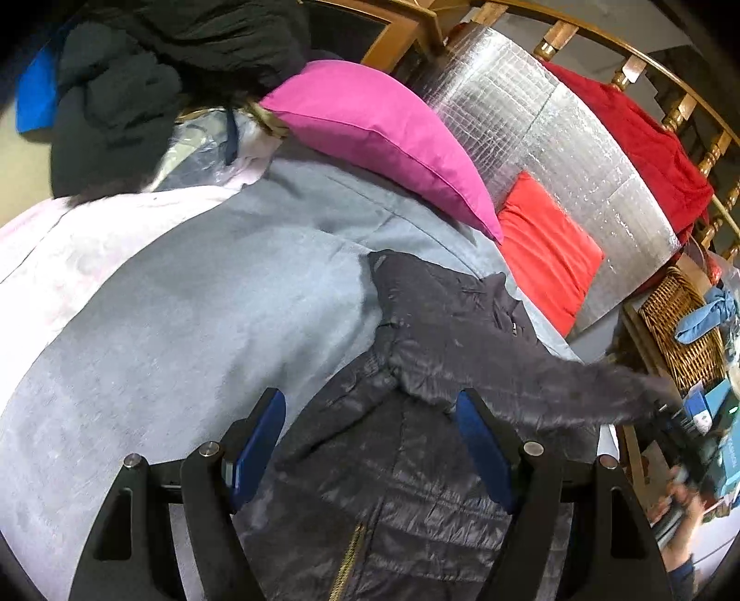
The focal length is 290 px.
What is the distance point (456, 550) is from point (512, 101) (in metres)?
1.058

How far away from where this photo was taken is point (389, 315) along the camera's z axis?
0.877 ft

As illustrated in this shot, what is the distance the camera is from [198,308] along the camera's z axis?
209 mm

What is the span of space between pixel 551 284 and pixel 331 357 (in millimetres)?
694

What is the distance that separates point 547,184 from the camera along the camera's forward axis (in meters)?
0.726

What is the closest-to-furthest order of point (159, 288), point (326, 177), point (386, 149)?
point (159, 288) → point (386, 149) → point (326, 177)

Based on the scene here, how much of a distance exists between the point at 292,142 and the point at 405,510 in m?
0.465

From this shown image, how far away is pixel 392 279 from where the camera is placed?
1.016 feet

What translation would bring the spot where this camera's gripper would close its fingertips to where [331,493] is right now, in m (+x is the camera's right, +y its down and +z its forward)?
(-0.024, 0.080, 0.026)

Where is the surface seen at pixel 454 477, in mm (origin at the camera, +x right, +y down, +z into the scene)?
(75, 143, 216)

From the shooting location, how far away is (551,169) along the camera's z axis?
2.266 feet

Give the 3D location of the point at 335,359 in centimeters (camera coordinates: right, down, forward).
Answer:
(-2.9, 3.7, 23.9)

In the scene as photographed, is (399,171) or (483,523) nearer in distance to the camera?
(483,523)

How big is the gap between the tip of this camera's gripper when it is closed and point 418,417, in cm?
12.9

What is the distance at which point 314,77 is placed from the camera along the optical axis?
0.237 meters

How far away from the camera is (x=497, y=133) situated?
0.714 m

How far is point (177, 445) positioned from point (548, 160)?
1.060 meters

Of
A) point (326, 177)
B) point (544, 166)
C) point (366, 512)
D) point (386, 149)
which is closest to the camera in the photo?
point (366, 512)

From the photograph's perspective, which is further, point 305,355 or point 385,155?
point 385,155

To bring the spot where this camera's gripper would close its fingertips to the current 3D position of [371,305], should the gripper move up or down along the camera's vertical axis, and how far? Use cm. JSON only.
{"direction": "up", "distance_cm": 4.7}

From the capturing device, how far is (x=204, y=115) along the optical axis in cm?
28.0

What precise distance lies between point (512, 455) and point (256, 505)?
15.1cm

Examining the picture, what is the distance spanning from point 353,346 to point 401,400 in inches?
2.57

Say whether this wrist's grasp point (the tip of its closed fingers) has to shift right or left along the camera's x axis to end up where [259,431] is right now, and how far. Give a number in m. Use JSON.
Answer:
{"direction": "left", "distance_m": 0.035}

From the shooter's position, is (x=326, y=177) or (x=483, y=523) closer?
(x=483, y=523)

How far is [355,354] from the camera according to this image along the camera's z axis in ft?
0.831

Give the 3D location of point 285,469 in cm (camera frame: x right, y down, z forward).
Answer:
(-5.3, 9.6, 15.4)
